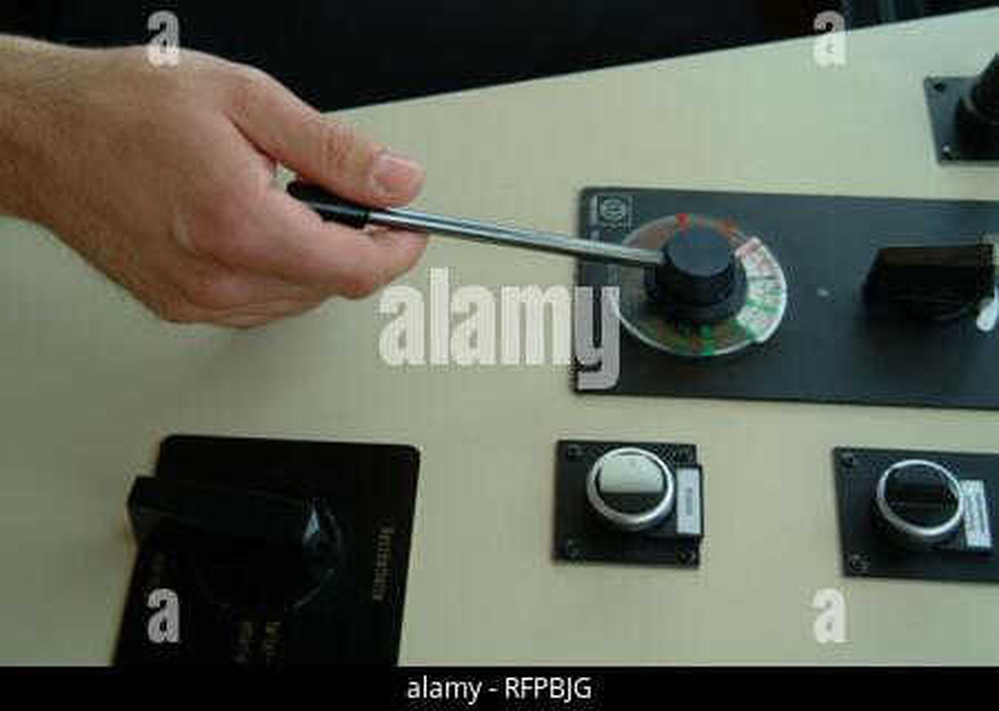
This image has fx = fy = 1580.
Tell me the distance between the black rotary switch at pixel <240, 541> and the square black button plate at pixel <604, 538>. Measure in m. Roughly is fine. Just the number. 0.12
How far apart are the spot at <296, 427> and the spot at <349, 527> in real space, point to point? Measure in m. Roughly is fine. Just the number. 0.04
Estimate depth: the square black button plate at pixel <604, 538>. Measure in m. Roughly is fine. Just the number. 0.52
